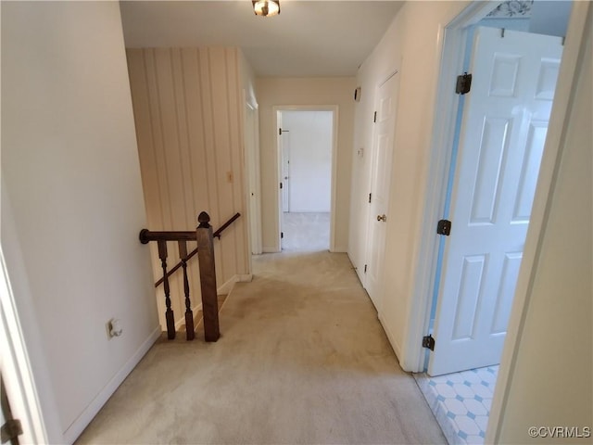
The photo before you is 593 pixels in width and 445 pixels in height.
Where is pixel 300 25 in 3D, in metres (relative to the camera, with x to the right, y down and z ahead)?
(0.03, -1.51, 2.04)

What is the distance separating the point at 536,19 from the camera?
1533mm

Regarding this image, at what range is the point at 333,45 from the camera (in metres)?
2.42

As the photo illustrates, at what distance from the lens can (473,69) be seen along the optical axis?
4.15 feet

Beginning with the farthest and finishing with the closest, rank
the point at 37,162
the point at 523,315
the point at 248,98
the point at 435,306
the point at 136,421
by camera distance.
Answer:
the point at 248,98, the point at 435,306, the point at 136,421, the point at 37,162, the point at 523,315

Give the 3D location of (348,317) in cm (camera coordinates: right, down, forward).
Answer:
(45, 82, 231)

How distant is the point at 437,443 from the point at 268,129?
11.2ft

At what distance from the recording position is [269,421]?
1368mm

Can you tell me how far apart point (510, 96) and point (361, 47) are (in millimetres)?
1576

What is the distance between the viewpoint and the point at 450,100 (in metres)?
1.31

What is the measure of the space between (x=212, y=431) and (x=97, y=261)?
1.04 m

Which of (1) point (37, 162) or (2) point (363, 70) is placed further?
(2) point (363, 70)

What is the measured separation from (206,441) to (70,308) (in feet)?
2.92

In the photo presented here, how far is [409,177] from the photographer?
1.66m

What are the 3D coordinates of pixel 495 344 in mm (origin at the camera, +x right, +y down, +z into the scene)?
(1271, 779, 1703)

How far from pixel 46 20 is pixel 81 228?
89cm

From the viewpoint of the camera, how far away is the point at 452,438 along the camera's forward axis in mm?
1291

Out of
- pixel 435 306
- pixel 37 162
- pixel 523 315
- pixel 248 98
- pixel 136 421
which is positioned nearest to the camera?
pixel 523 315

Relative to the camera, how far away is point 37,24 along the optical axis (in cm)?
107

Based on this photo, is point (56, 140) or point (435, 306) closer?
point (56, 140)

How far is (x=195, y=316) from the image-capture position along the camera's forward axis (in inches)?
116

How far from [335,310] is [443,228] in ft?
4.31

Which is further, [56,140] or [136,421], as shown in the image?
[136,421]
